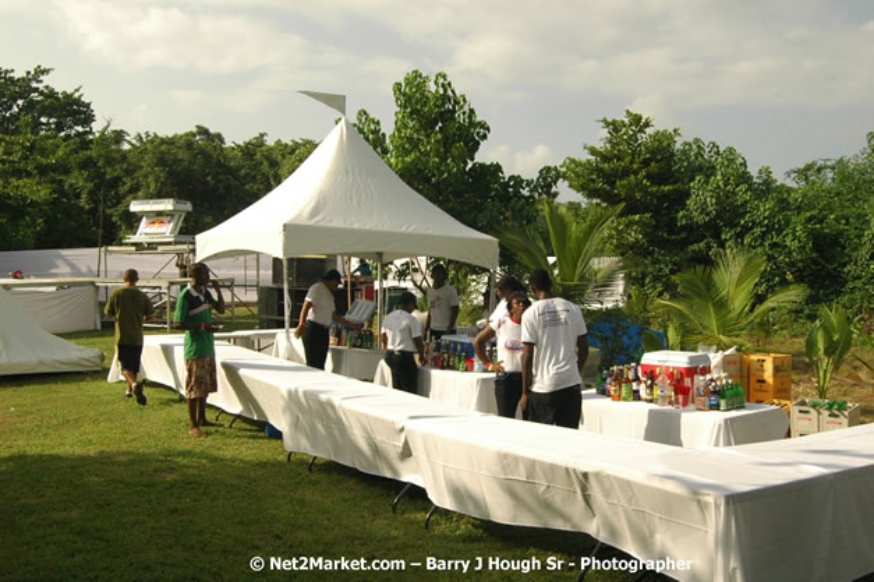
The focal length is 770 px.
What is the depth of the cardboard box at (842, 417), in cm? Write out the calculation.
Endpoints: (819, 420), (860, 412)
Real span ≈ 33.7 cm
Span in pixels = √((860 - 819)² + (420 - 412)²) = 42 px
Depth = focal length · real span / span in pixels = 770 · 33.7 / 42 = 617.8 cm
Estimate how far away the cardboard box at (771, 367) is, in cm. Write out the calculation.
Endpoints: (746, 367), (792, 367)
Real span ≈ 40.3 cm
Span in pixels = 792 - 746 = 46 px
Depth = focal length · real span / span in pixels = 770 · 40.3 / 46 = 674.6 cm
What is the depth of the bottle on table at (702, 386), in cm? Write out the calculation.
Endpoints: (701, 368), (699, 409)
Real span ≈ 29.6 cm
Span in pixels = √((701 - 699)² + (409 - 368)²) = 41 px
Depth = focal length · real span / span in pixels = 770 · 29.6 / 41 = 555.9 cm
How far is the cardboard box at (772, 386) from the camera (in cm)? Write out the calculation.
Endpoints: (747, 388), (791, 388)
Real span ≈ 39.1 cm
Span in pixels = 791 - 747 = 44 px
Depth = focal length · real span / span in pixels = 770 · 39.1 / 44 = 684.2 cm
